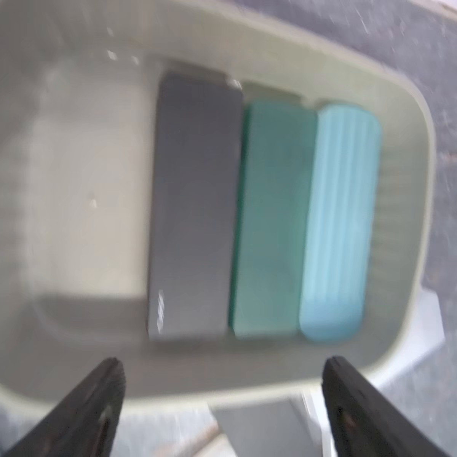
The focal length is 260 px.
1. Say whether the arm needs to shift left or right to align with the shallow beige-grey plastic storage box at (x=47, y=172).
left
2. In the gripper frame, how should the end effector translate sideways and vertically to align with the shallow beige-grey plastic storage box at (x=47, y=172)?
left: 135 millimetres; up: 32 millimetres
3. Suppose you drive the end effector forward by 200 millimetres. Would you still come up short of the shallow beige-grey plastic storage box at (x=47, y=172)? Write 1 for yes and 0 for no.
0
